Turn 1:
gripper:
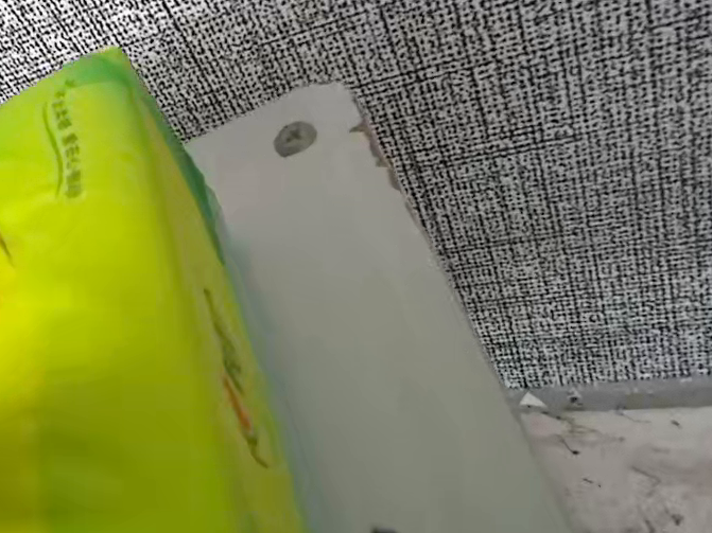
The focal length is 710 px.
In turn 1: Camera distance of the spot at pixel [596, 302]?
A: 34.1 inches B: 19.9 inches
B
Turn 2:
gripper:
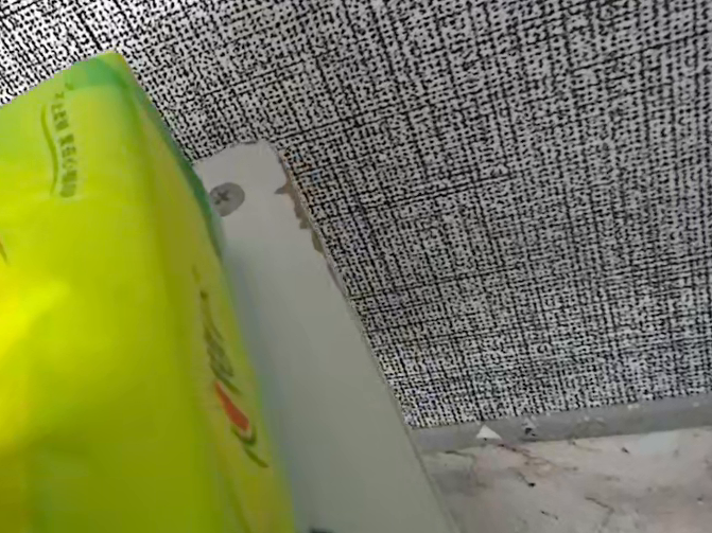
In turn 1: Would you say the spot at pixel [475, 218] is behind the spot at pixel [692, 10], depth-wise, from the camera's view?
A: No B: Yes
B
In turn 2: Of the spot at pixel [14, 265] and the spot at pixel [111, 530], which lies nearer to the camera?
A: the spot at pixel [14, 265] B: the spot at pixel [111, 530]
B
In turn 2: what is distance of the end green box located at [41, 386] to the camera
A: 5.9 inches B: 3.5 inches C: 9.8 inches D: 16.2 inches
B
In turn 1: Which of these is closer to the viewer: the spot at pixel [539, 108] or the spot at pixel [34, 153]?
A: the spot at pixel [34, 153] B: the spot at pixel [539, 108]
A
